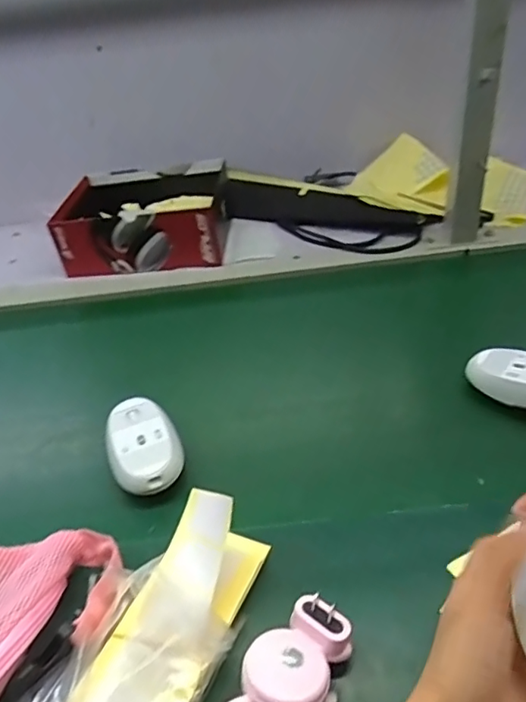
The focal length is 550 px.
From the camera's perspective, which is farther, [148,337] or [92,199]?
[92,199]

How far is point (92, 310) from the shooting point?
0.744 m

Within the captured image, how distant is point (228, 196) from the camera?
0.906 meters

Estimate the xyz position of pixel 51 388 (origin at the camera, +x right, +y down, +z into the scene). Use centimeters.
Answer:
(-28.4, 5.0, 73.5)

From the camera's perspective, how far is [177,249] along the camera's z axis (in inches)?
30.73

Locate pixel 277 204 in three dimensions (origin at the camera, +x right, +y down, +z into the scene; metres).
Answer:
(0.023, -0.240, 0.899)

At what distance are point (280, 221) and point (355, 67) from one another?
0.820 ft

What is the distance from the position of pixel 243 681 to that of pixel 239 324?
1.658ft

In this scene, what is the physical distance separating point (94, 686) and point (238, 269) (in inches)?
22.52

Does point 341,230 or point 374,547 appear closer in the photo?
point 374,547

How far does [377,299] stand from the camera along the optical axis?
771 millimetres

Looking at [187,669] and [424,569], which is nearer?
[187,669]

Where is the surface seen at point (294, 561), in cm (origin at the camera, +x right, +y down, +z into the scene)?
(2.4, 16.1, 42.0)

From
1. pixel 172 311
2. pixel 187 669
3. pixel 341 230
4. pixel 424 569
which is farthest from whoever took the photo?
pixel 341 230

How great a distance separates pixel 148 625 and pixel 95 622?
38mm

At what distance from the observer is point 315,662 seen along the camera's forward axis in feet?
1.099

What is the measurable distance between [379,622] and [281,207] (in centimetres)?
67.0

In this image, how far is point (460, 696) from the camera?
253mm

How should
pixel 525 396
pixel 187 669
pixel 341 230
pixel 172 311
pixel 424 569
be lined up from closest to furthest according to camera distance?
pixel 187 669
pixel 424 569
pixel 525 396
pixel 172 311
pixel 341 230

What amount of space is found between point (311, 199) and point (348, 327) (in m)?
0.242

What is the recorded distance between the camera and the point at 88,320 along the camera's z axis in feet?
2.423

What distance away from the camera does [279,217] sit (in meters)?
0.882

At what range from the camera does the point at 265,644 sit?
0.343 meters
